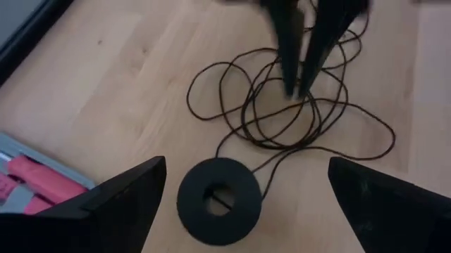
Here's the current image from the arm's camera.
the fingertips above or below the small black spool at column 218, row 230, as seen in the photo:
above
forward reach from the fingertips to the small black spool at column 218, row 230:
1.5 inches
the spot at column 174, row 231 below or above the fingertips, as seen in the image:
below
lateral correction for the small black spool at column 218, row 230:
left
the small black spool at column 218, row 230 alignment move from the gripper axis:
left by 0.6 inches, down by 3.0 inches
